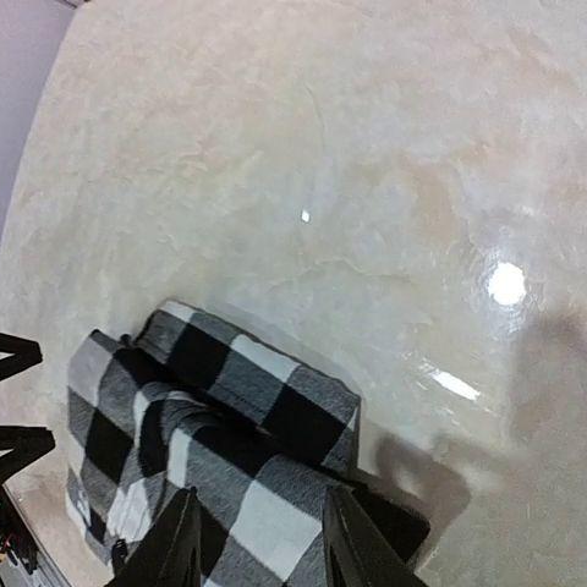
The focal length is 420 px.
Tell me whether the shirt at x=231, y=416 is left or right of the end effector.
Left.
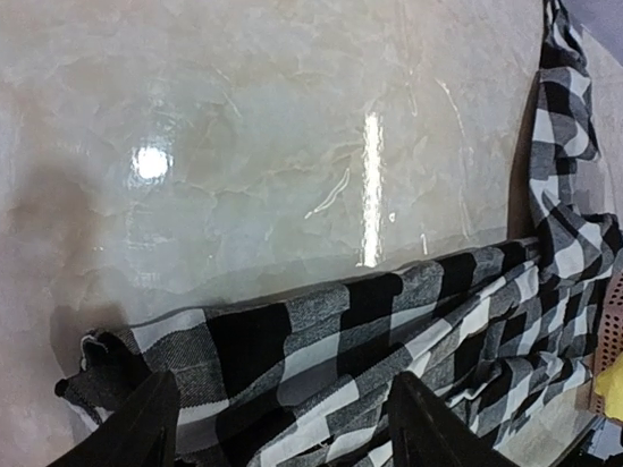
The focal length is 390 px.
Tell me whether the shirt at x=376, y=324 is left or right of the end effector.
Right.
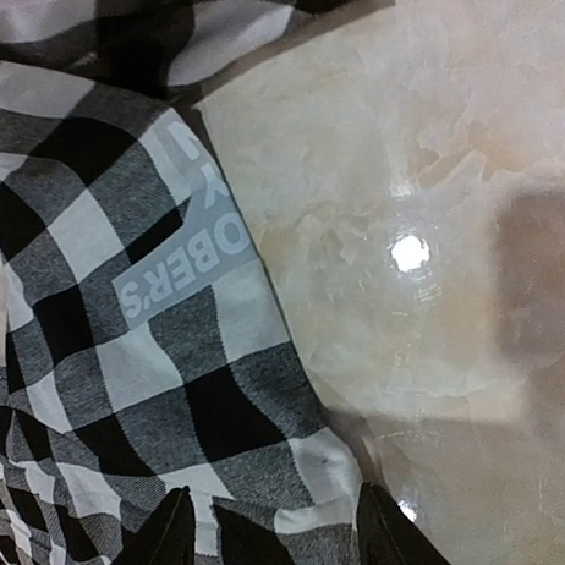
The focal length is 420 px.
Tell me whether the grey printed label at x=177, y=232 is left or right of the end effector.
Left.
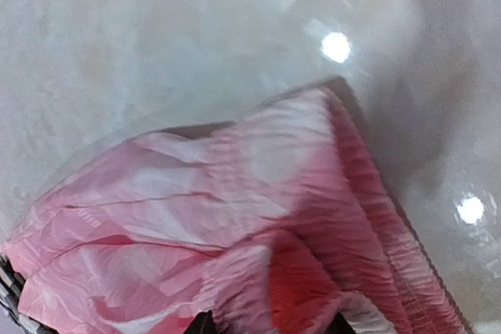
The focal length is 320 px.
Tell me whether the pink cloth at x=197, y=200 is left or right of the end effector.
Left.
